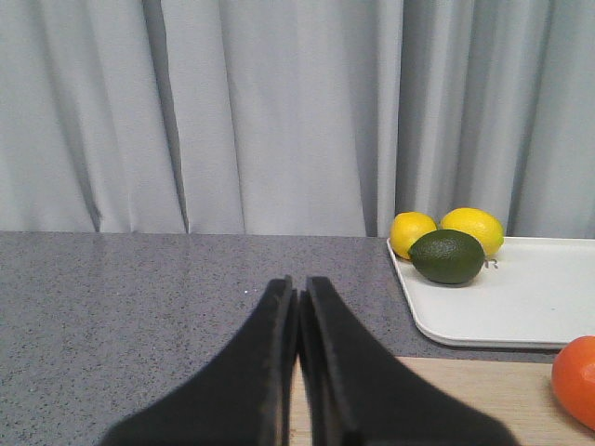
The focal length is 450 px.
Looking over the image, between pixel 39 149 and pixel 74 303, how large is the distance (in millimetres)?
274

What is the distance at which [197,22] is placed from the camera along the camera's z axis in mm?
601

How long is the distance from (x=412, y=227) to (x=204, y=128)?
31.9cm

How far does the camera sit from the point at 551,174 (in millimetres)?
696

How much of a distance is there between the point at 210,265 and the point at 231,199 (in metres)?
0.121

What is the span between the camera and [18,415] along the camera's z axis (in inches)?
13.85

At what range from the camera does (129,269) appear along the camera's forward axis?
592 millimetres

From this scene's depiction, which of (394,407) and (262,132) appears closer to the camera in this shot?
(394,407)

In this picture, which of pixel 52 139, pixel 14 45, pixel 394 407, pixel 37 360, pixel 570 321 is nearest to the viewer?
pixel 394 407

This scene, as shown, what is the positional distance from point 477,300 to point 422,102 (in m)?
0.299

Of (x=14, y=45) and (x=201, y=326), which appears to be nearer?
(x=201, y=326)

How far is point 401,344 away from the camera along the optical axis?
44.2cm

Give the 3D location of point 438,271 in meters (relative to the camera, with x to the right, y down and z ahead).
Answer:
(0.164, 0.081, 0.536)

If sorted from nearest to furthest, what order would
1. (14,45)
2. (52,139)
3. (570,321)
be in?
(570,321)
(14,45)
(52,139)

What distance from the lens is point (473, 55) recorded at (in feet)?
2.153

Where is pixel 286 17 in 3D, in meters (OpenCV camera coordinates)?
(-0.015, -0.245, 0.607)

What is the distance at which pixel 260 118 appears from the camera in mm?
654

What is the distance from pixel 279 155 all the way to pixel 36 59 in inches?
13.85

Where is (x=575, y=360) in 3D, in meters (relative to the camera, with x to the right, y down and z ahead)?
(0.198, 0.114, 0.329)

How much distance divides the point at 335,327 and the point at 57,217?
2.347 feet

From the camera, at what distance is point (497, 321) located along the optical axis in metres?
0.480

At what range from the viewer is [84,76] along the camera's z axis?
0.629 metres
